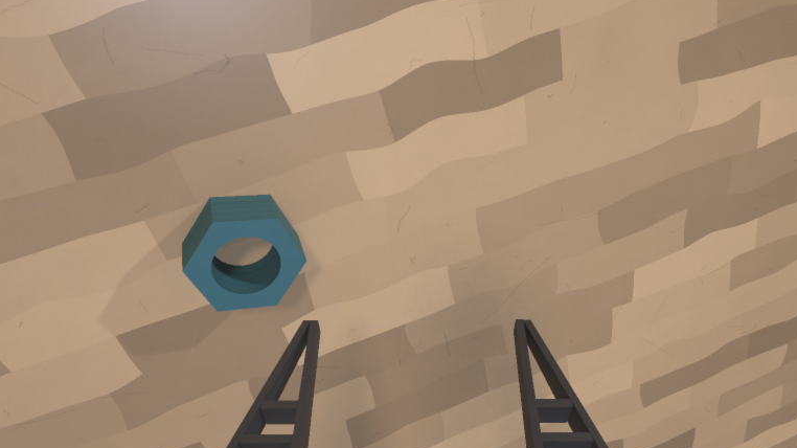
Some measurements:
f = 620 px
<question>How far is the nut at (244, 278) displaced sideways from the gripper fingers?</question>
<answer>4.5 centimeters to the left.</answer>
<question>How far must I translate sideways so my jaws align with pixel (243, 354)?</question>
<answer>5.1 centimeters to the left.</answer>
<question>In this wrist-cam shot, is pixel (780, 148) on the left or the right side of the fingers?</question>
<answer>Right.</answer>
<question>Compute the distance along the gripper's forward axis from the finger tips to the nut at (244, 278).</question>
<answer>Around 2.5 centimeters.</answer>
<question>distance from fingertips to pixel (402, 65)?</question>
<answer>Around 6.6 centimeters.</answer>
